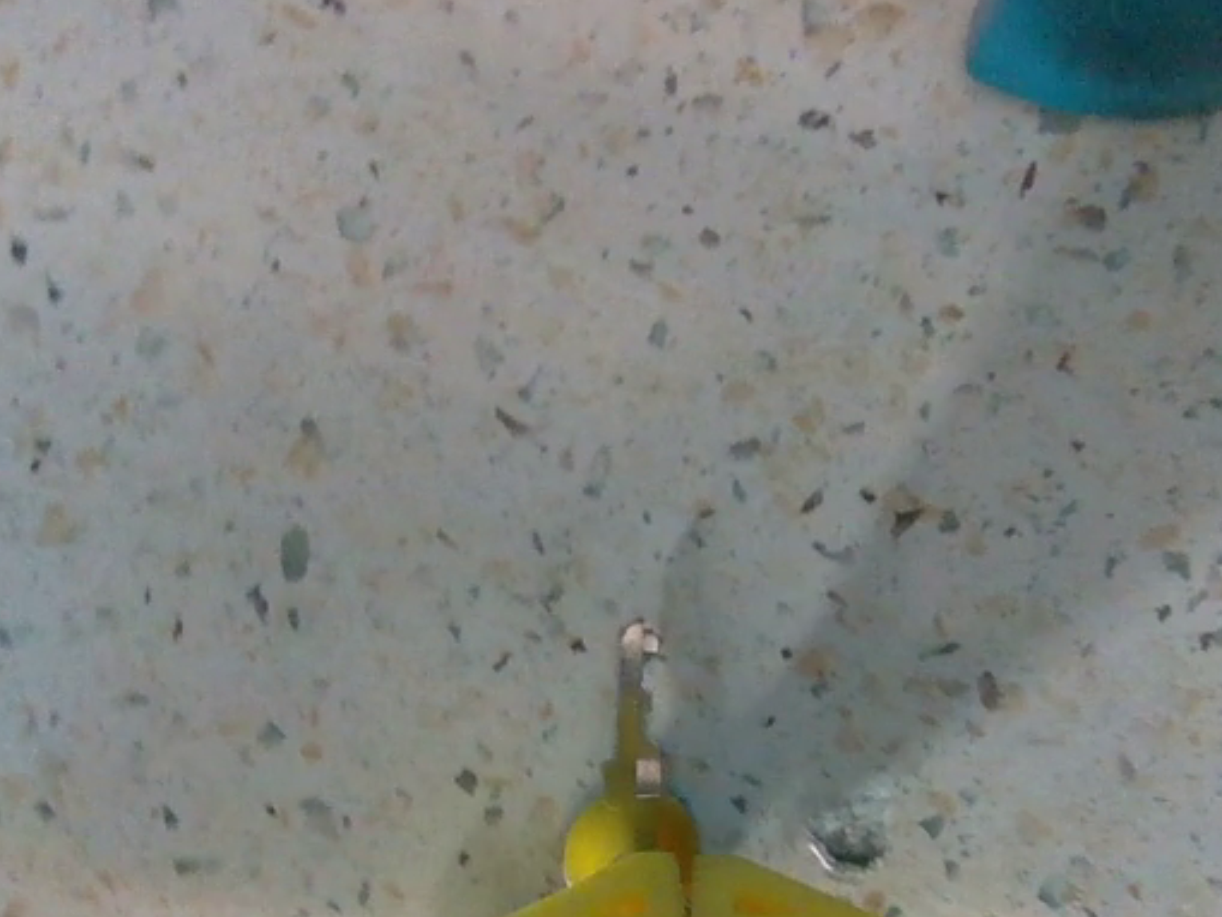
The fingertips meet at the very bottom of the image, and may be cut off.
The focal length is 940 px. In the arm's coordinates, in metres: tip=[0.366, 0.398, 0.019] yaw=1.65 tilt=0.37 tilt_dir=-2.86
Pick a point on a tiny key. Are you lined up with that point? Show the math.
Tiny key: at (637, 716)
Spot straight below the gripper: (693, 884)
Gap right in the image ≈ -0.006 m
Gap up in the image ≈ 0.018 m
Image right, in the arm's axes = (cos(yaw), sin(yaw)) = (cos(1.65), sin(1.65)) = (-0.079, 0.997)
Image up, in the arm's axes = (-sin(yaw), cos(yaw)) = (-0.997, -0.079)
Move = gap right × image right + gap up × image up = -0.006 × (-0.079, 0.997) + 0.018 × (-0.997, -0.079) = (-0.017, -0.007) m
New position = tip + move = (0.366, 0.398) + (-0.017, -0.007) = (0.349, 0.391) m
Distance to move = √((-0.017)² + (-0.007)²) = 0.018 m
Lined up (within 0.02 m)? 0.018 < 0.02, so yes
